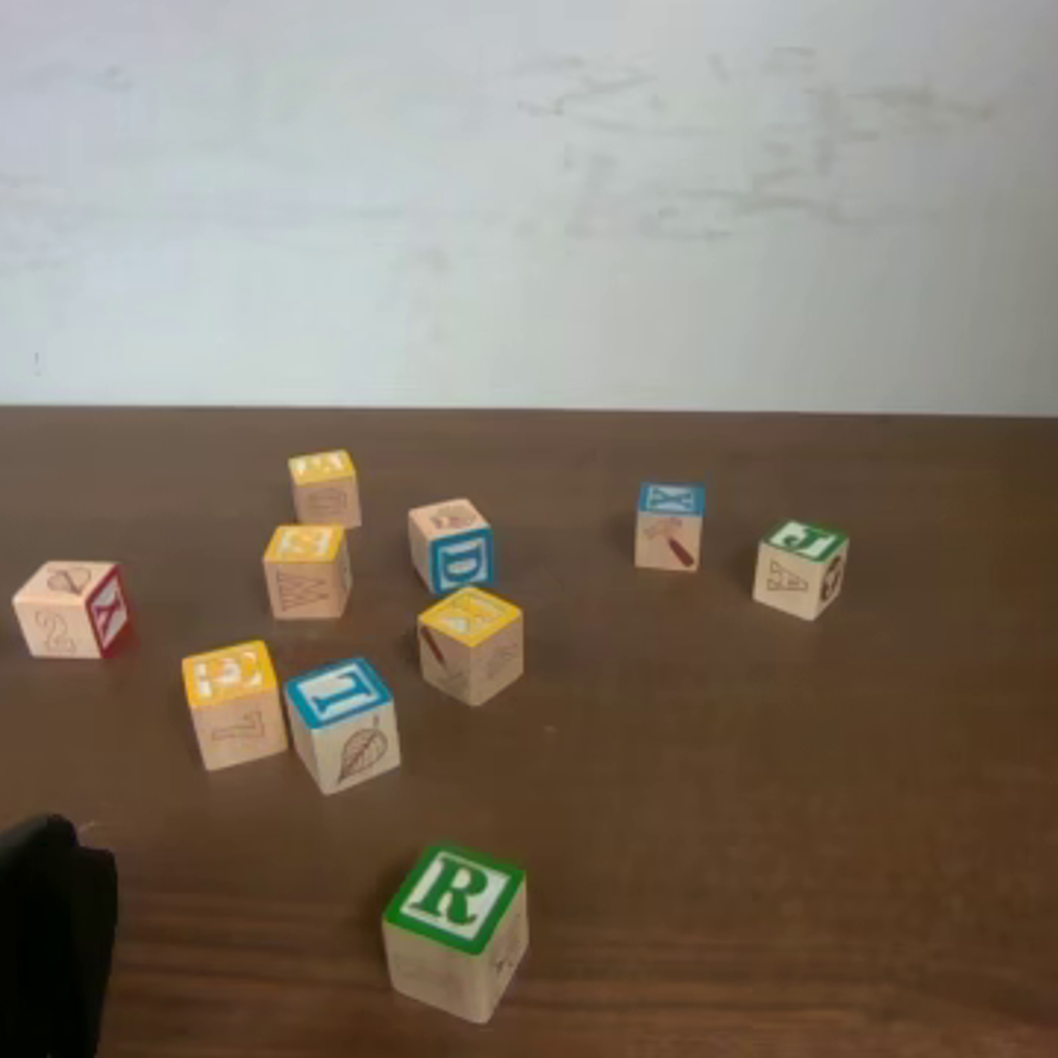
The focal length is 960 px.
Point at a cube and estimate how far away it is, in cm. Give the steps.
Position in the image: (468, 630)
Endpoints: (471, 589), (471, 703)
Size in the image = 703 - 589 = 114 px
Real size ≈ 4.5 cm
Depth = focal length · real size / size in the image = 960 · 4.5 / 114 = 37.9 cm
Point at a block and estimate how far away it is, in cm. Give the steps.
Position in the image: (456, 927)
Endpoints: (427, 1004), (485, 856)
Size in the image = √((485 - 427)² + (1004 - 856)²) = 159 px
Real size ≈ 4.2 cm
Depth = focal length · real size / size in the image = 960 · 4.2 / 159 = 25.4 cm
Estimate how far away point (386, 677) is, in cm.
38.8
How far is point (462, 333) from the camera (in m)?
0.60
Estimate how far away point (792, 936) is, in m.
0.28
